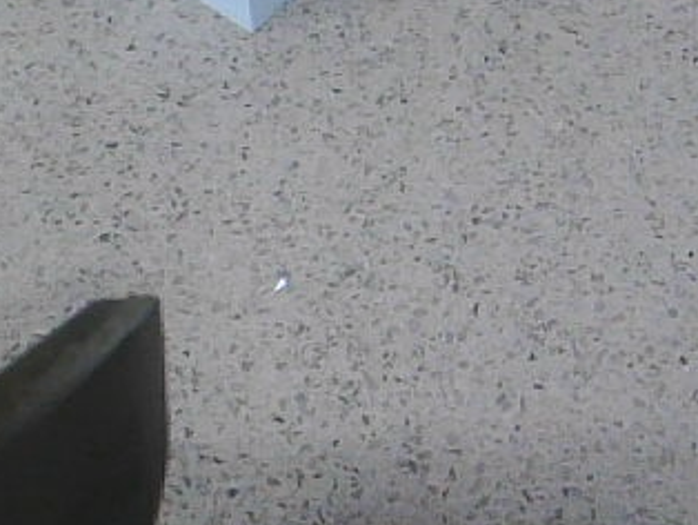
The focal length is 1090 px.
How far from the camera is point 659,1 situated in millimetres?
351

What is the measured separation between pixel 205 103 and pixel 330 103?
3.7 cm

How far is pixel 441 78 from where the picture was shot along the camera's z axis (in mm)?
336

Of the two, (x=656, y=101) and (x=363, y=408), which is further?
(x=656, y=101)

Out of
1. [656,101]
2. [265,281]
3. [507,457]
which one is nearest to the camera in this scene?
[507,457]

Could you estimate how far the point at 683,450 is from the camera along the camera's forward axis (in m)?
0.285

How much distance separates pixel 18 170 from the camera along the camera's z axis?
0.320 metres

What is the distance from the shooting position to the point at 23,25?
0.343 meters

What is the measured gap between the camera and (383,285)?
12.00 inches

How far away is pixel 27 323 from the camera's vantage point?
0.984ft

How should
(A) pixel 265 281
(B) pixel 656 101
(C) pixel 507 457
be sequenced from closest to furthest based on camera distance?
(C) pixel 507 457, (A) pixel 265 281, (B) pixel 656 101

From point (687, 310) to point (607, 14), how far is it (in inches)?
4.17

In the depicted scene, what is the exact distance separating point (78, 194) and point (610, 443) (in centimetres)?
16.1

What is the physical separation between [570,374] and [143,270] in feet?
0.389

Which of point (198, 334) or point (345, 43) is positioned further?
point (345, 43)

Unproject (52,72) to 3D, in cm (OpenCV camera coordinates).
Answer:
(-8.9, -5.8, 33.5)

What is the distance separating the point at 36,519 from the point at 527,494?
204 millimetres

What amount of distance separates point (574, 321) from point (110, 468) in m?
0.213

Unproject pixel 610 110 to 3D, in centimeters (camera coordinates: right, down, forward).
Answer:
(8.1, -4.7, 33.1)

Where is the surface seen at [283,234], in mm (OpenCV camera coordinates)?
(-18, -8, 311)

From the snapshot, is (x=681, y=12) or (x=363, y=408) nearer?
(x=363, y=408)

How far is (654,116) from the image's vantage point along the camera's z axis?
12.99 inches

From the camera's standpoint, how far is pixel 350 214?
0.314 metres
